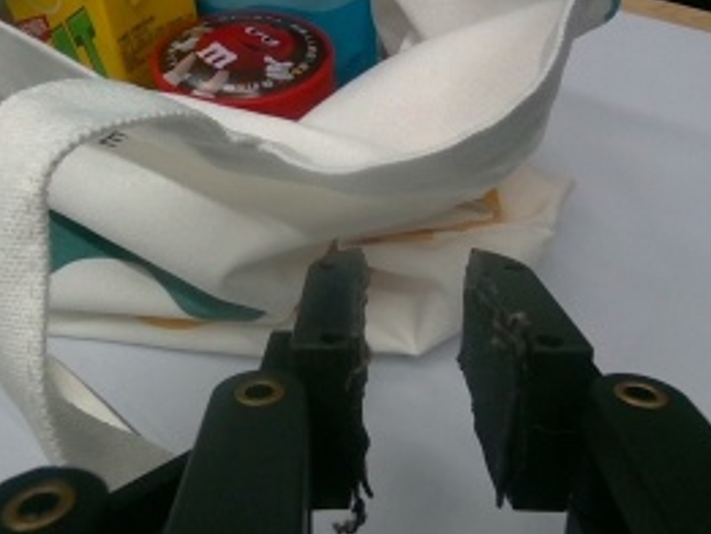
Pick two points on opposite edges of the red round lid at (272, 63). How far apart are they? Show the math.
Physical size ≈ 6.2 cm
Edges: (169, 40), (333, 77)
Size in the image = sqrt((333 - 169)^2 + (77 - 40)^2) = 168 px
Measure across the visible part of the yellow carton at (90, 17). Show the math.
Physical size ≈ 6.9 cm
Edges: (14, 17), (194, 17)
Size in the image = 194 - 14 = 180 px
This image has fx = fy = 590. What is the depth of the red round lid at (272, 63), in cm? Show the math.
Distance = focal length * physical size / size in the image = 590 * 6.2 / 168 = 21.8 cm
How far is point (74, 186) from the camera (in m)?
0.170
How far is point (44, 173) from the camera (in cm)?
7.9
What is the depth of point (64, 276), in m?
0.197
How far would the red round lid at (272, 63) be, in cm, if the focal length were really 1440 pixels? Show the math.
Distance = focal length * physical size / size in the image = 1440 * 6.2 / 168 = 53.1 cm
